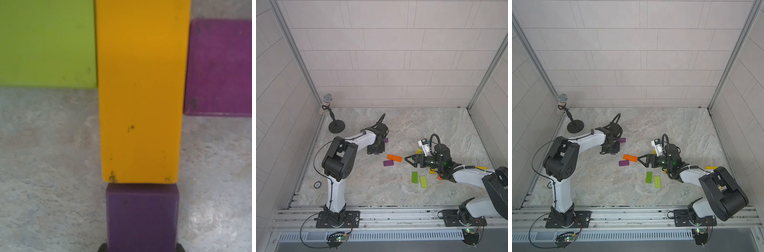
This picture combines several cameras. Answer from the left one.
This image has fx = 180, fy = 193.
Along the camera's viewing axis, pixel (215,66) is 2.4 inches out.
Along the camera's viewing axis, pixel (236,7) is 2.7 inches out.
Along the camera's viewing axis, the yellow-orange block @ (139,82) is 2.4 inches out.
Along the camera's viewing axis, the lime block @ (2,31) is 2.5 inches out.
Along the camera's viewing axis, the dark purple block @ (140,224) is 2.7 inches out.
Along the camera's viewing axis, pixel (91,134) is 3.2 inches out.
